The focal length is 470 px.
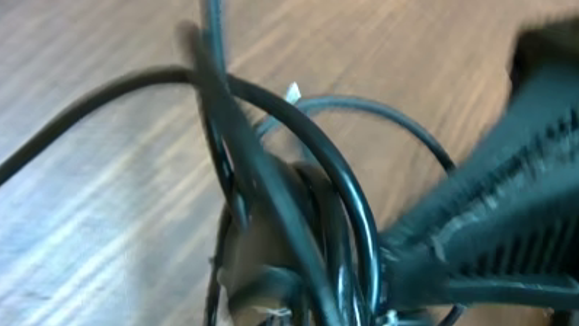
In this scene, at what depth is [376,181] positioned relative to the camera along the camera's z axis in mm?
383

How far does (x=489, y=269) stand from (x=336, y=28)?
0.336m

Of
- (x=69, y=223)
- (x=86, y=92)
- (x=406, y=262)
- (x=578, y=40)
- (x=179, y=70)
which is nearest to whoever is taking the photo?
(x=406, y=262)

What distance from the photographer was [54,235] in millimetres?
289

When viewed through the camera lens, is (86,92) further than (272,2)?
No

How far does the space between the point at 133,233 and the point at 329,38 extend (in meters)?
0.228

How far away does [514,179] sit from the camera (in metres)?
0.110

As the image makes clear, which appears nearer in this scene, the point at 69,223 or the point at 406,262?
the point at 406,262

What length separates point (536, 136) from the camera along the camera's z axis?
11.5cm

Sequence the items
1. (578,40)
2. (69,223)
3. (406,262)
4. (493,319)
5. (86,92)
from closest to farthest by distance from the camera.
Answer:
1. (406,262)
2. (578,40)
3. (69,223)
4. (86,92)
5. (493,319)

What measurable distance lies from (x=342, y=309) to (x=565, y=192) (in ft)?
0.205

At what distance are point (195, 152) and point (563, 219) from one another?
26.3cm

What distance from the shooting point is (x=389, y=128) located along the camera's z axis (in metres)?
0.406

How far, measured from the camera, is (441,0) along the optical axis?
1.599ft

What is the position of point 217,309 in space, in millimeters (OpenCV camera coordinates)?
(-45, 94, 305)

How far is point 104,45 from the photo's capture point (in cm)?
34.0

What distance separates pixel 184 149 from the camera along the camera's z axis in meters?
0.335

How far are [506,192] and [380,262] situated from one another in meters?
0.036

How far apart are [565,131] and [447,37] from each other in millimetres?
391

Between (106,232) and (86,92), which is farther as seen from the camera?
(86,92)

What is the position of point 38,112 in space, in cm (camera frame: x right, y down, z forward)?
(-14.8, -2.9, 31.0)

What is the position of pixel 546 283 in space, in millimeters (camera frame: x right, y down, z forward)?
(73, 34, 123)

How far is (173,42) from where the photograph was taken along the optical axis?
0.359 metres
